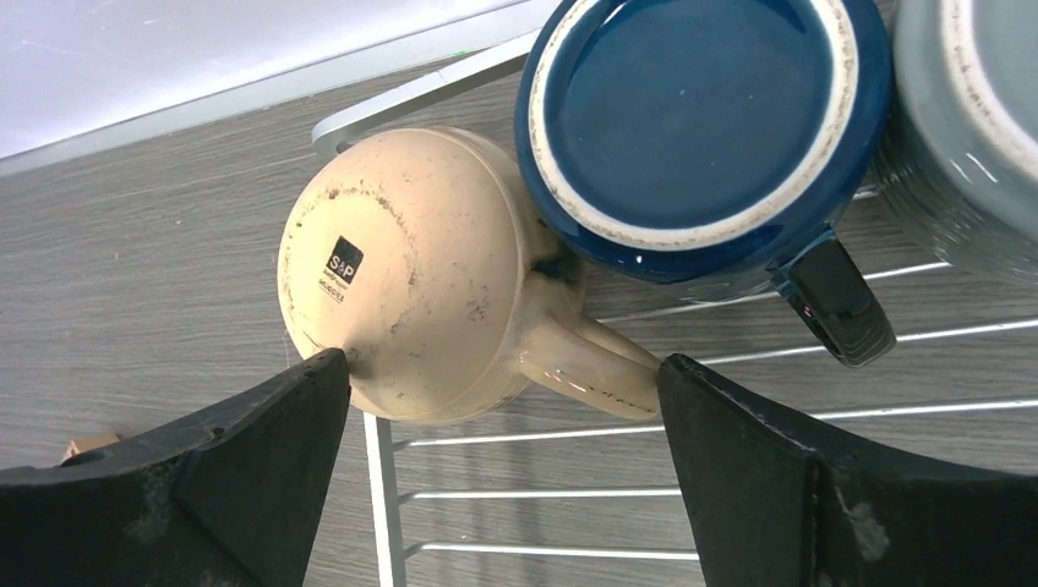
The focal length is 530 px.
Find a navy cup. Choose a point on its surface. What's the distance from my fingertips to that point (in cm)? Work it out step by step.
Where the fingertips would meet: at (501, 364), depth: about 14.9 cm
Navy cup: at (700, 104), depth: about 11.5 cm
Forward = object depth - fingertip depth = 11.5 - 14.9 = -3.4 cm
Right of the fingertips: about 4.4 cm
Down from the fingertips: about -6.1 cm
Straight-line distance = sqrt(forward^2 + right^2 + down^2) = sqrt((-3.4)^2 + 4.4^2 + (-6.1)^2) = 8.3 cm
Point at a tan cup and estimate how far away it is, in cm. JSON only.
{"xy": [430, 280], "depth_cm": 14.0}
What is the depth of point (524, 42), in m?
0.167
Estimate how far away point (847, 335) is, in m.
0.132
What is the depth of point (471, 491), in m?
0.280
